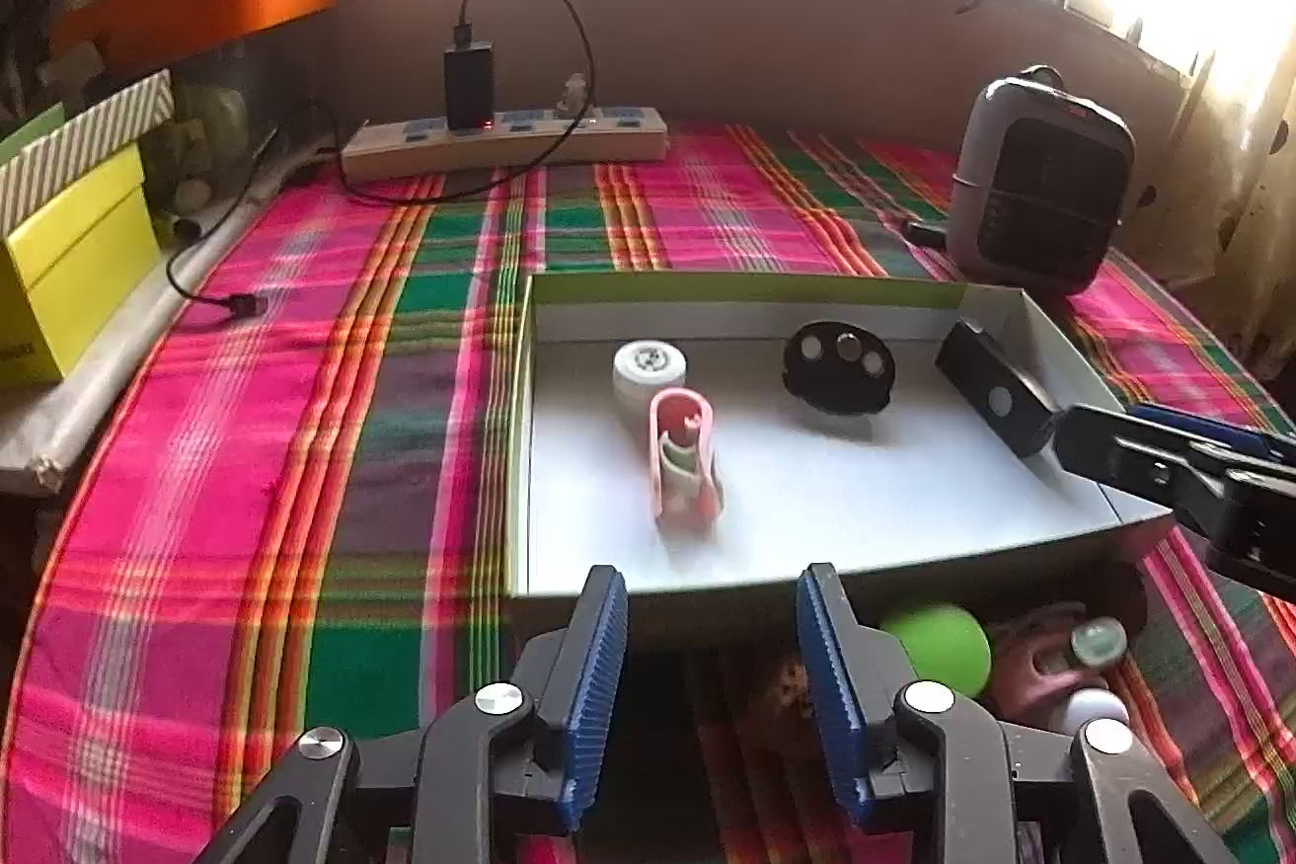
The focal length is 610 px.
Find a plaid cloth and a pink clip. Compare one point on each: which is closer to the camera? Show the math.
Plaid cloth: at (279, 546), depth ≈ 16.7 cm
Pink clip: at (686, 488), depth ≈ 19.5 cm
Comparison: 16.7 < 19.5
Closer to the camera: plaid cloth
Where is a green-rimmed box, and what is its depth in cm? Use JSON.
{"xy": [916, 502], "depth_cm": 21.5}
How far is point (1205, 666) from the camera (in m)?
0.17
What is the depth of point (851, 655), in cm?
8.9
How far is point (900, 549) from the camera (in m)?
0.20
